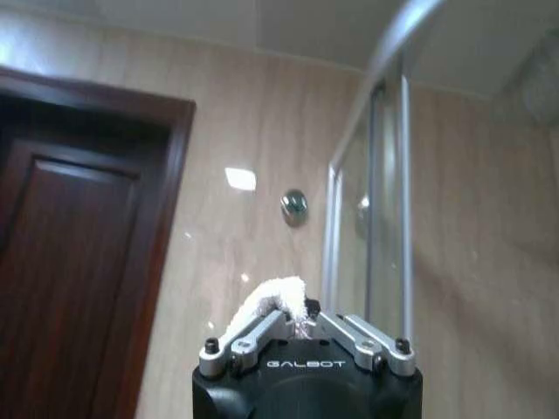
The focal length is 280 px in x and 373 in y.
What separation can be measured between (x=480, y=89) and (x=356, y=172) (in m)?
0.567

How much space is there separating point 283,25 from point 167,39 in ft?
1.524

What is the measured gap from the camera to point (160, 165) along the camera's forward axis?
1.084 m

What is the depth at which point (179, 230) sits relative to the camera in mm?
942

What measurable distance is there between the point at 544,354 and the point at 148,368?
48.66 inches

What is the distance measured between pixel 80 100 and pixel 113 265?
461mm

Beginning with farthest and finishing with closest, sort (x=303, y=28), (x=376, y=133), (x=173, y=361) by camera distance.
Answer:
1. (x=303, y=28)
2. (x=173, y=361)
3. (x=376, y=133)

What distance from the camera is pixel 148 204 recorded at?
3.474ft

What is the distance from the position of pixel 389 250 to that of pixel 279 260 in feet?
1.499

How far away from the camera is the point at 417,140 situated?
1035 millimetres

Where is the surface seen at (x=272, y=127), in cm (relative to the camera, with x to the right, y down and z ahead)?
(-3.6, -24.1, 104.2)

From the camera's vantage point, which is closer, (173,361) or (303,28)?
(173,361)

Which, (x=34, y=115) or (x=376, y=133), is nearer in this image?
(x=376, y=133)

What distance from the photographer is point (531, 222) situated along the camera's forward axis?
3.274ft

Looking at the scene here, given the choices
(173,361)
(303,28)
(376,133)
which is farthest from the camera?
(303,28)

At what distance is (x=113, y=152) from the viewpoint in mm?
1088

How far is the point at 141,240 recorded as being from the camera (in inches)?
40.51

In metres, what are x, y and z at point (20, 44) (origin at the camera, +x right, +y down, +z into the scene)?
(-0.987, -0.486, 1.071)

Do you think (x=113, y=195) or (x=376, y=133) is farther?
(x=113, y=195)

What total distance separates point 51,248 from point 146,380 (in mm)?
539

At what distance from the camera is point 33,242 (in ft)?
3.328

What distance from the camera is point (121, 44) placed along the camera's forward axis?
3.581 feet

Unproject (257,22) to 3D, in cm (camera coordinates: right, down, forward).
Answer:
(-8.9, -52.1, 101.6)
